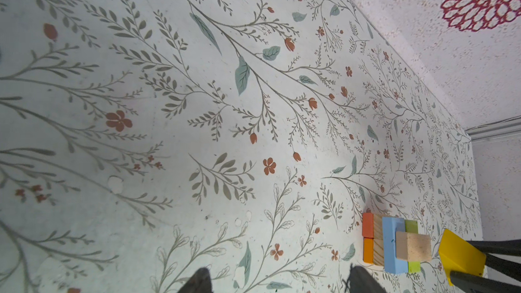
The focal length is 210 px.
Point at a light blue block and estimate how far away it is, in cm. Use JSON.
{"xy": [396, 266], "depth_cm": 24.6}
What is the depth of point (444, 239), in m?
0.21
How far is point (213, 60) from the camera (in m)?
0.20
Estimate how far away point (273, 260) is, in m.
0.20
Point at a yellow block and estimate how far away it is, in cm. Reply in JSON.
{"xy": [462, 258], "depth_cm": 20.5}
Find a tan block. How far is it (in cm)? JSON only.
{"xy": [412, 244], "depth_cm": 24.5}
